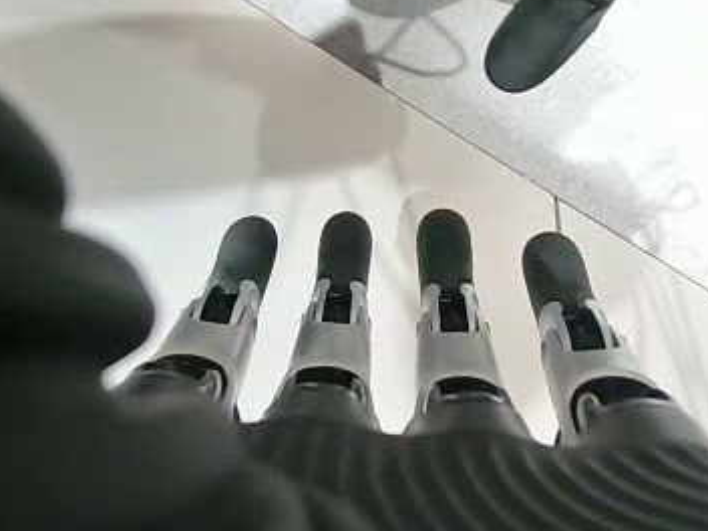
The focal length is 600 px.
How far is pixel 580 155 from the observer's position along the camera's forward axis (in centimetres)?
55.1

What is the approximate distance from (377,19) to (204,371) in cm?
51.2

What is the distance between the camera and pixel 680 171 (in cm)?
53.6

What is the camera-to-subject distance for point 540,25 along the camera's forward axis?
489mm

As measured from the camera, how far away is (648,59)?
509 millimetres

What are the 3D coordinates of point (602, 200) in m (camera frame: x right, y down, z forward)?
(0.231, -0.062, 0.561)

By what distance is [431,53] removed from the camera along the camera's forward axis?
546 mm

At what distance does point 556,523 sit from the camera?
0.065 metres

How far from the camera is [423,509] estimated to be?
66 mm

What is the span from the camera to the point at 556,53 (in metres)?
0.505

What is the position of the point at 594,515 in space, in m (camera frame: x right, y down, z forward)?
(0.026, 0.027, 0.066)

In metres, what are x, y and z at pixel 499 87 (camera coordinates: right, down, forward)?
(0.131, -0.161, 0.538)

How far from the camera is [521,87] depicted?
531 mm

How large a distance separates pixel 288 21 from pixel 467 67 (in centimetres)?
17.6

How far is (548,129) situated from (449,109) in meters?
0.092
